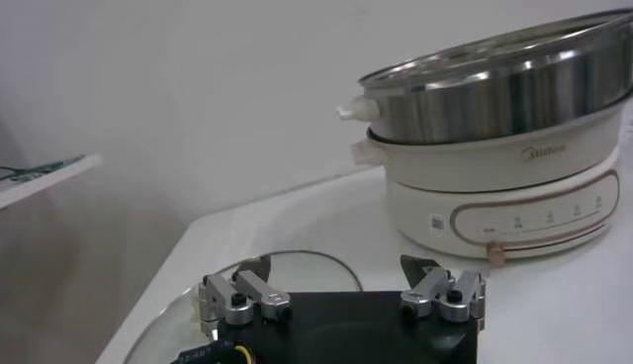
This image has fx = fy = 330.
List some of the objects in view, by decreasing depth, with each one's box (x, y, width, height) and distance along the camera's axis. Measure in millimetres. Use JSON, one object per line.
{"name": "white electric cooker", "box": [338, 9, 295, 254], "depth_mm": 304}
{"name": "stainless steel steamer pot", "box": [339, 9, 294, 135], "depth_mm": 271}

